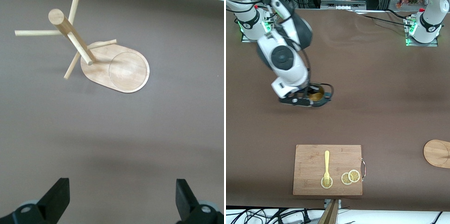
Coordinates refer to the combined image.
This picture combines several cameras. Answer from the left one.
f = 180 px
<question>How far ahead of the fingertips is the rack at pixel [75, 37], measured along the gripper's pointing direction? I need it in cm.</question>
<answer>17.1 cm</answer>
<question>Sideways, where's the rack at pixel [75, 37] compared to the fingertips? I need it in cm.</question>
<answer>left by 9.6 cm</answer>
